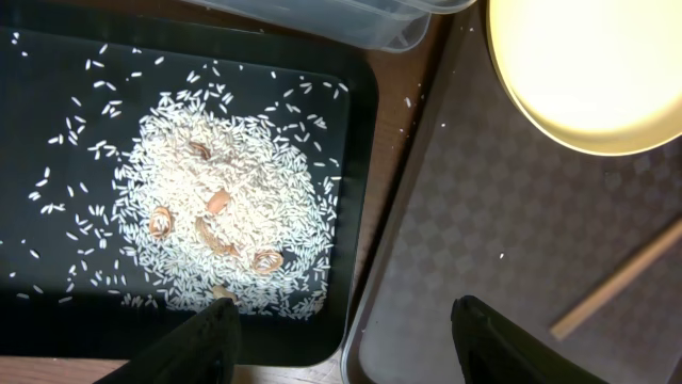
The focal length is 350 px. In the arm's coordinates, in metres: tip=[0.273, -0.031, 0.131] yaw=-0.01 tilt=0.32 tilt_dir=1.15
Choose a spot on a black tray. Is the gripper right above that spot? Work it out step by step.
Black tray: pixel (360, 182)
Where the gripper would land: (315, 209)
Gap right in the image ≈ 0.028 m
Gap up in the image ≈ 0.020 m
Image right, in the arm's axes = (cos(yaw), sin(yaw)) = (cos(-0.01), sin(-0.01)) = (1.000, -0.010)
Image up, in the arm's axes = (-sin(yaw), cos(yaw)) = (0.010, 1.000)
Move = gap right · image right + gap up · image up = 0.028 · (1.000, -0.010) + 0.020 · (0.010, 1.000) = (0.028, 0.020) m
Goal = tip + move = (0.273, -0.031) + (0.028, 0.020) = (0.301, -0.011) m
Distance to move = √(0.028² + 0.020²) = 0.034 m
Lined up (within 0.02 m)? 0.034 ≥ 0.02, so no
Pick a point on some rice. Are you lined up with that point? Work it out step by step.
Rice: pixel (241, 192)
Where the gripper would land: (315, 209)
Gap right in the image ≈ -0.047 m
Gap up in the image ≈ 0.013 m
Image right, in the arm's axes = (cos(yaw), sin(yaw)) = (cos(-0.01), sin(-0.01)) = (1.000, -0.010)
Image up, in the arm's axes = (-sin(yaw), cos(yaw)) = (0.010, 1.000)
Move = gap right · image right + gap up · image up = -0.047 · (1.000, -0.010) + 0.013 · (0.010, 1.000) = (-0.047, 0.013) m
Goal = tip + move = (0.273, -0.031) + (-0.047, 0.013) = (0.226, -0.018) m
Distance to move = √((-0.047)² + 0.013²) = 0.049 m
Lined up (within 0.02 m)? 0.049 ≥ 0.02, so no
